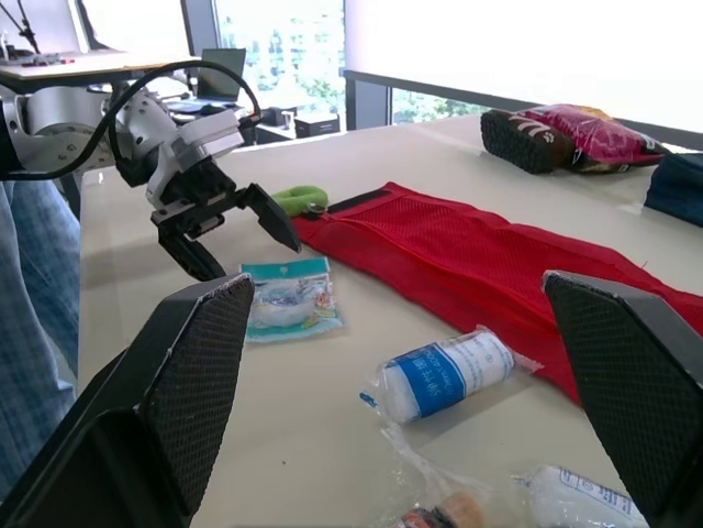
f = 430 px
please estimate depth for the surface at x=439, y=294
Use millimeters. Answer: Looks like 346 millimeters.
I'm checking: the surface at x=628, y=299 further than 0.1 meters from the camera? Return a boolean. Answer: False
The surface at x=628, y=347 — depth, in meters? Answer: Close to 0.072 meters.
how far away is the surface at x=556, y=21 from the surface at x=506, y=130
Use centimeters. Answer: Straight line: 40.9 centimeters.
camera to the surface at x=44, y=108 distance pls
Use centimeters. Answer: Approximately 34.3 centimeters.
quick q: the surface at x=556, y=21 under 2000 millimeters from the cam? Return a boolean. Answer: True
